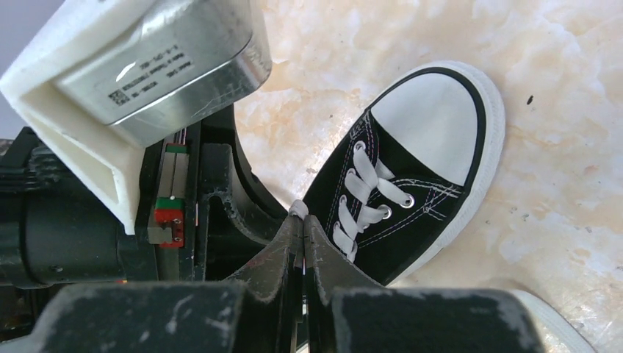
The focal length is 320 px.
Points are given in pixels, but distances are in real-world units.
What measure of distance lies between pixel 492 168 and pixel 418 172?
0.04 m

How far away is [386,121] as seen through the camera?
0.18 m

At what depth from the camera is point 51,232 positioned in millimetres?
106

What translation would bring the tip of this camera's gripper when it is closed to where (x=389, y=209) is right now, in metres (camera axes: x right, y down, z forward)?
(0.050, -0.002, 0.040)

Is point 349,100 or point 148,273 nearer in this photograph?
point 148,273

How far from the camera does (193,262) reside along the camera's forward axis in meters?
0.11

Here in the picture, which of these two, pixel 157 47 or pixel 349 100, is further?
pixel 349 100

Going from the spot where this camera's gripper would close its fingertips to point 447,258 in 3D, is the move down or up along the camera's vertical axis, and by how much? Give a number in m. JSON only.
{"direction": "down", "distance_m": 0.030}

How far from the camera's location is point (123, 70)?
0.07 meters

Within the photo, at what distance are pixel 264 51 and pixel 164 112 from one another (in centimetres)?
2.8

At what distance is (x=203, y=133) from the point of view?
0.391 feet

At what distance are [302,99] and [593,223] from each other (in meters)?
0.20

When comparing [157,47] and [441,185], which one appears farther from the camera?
[441,185]

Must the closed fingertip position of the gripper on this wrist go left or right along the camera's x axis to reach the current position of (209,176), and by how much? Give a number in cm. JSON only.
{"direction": "left", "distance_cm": 2.9}

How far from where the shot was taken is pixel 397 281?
0.666 feet

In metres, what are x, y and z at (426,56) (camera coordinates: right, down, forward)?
(0.076, -0.081, 0.211)

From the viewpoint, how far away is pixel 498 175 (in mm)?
188

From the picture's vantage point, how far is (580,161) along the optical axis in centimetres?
16.9

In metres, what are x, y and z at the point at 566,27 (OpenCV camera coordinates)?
(0.141, -0.083, 0.174)

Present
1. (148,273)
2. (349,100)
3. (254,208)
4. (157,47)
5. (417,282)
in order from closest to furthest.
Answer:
(157,47) < (148,273) < (254,208) < (417,282) < (349,100)

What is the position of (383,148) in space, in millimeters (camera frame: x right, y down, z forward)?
(41, -17, 184)

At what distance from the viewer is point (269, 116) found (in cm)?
27.5

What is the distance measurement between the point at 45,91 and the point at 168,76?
25 millimetres

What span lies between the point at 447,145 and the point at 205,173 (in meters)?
0.13

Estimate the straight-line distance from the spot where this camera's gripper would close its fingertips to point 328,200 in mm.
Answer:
58

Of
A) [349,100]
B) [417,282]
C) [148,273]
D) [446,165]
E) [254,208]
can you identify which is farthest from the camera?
[349,100]

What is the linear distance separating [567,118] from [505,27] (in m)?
0.07
